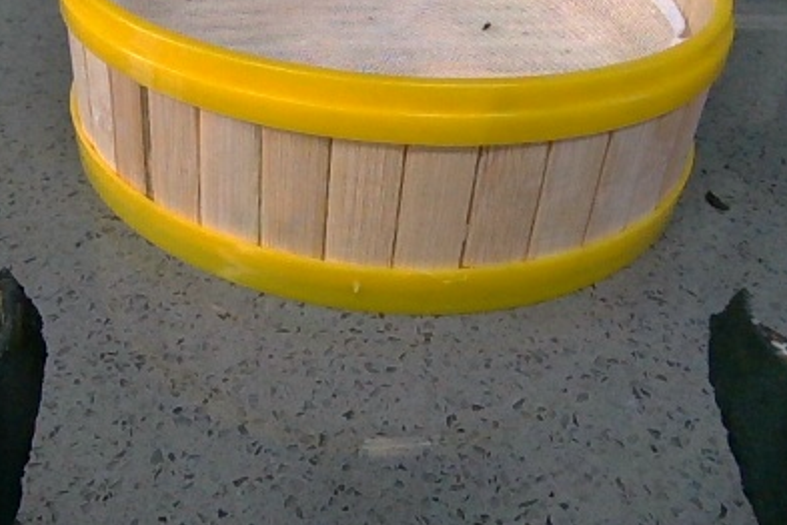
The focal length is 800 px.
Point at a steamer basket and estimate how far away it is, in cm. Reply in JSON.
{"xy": [345, 189], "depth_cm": 19.4}
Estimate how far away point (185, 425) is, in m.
0.178
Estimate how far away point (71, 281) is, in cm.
21.7
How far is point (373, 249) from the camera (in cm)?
20.3
